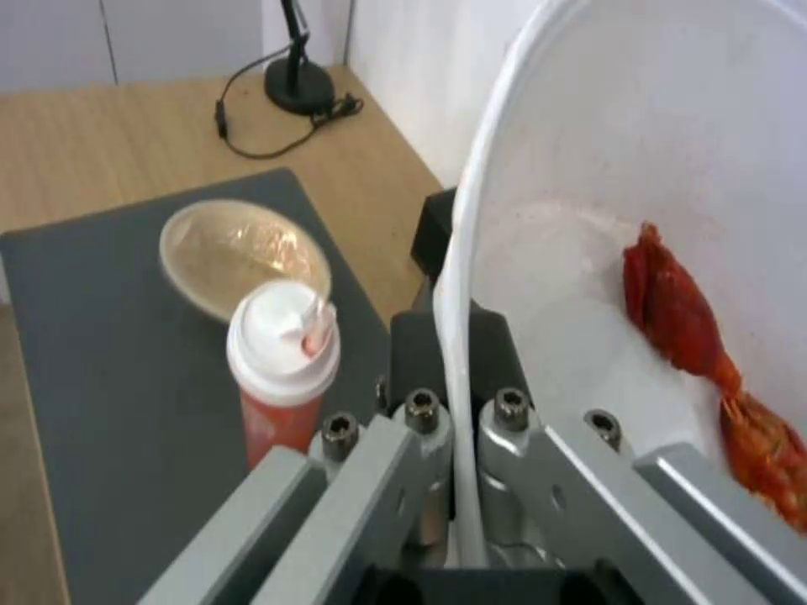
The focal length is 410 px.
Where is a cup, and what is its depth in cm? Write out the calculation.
Location: (284, 347)
Endpoints: (236, 379), (339, 358)
Apparent size = √((339 - 236)² + (379 - 358)²) = 105 px
True size ≈ 7.9 cm
Distance from the camera = focal length × true size / apparent size = 410 × 7.9 / 105 = 30.8 cm
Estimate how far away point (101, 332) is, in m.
0.490
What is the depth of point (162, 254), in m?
0.488
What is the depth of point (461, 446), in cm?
9.7
